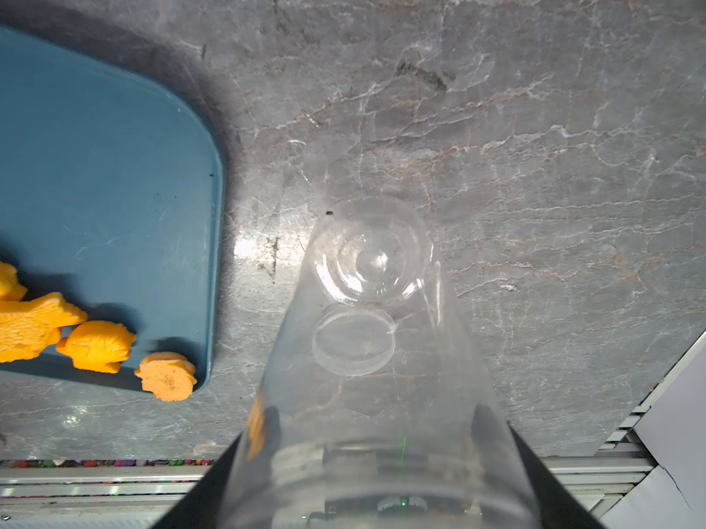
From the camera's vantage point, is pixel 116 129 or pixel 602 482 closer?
pixel 116 129

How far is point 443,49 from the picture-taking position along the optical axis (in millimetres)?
135

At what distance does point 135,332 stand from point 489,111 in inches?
10.77

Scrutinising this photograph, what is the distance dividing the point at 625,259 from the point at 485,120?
0.145m

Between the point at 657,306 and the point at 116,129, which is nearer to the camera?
the point at 116,129

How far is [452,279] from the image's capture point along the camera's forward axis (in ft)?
0.676

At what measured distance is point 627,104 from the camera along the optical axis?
144 mm

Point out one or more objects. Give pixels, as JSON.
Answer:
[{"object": "empty clear jar", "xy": [375, 344]}]

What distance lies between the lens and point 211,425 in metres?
0.304

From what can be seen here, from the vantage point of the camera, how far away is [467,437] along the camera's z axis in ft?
0.418

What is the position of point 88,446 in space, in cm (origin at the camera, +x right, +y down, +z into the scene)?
(-26.4, 17.0, 32.5)

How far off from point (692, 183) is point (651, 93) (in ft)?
0.224

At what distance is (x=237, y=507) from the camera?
81 millimetres

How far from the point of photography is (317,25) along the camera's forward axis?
0.133 meters

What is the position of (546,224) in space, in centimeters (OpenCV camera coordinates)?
(12.5, -2.4, 18.1)

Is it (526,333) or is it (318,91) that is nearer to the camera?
(318,91)

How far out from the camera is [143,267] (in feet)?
0.661

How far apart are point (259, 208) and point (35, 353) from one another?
7.32 inches
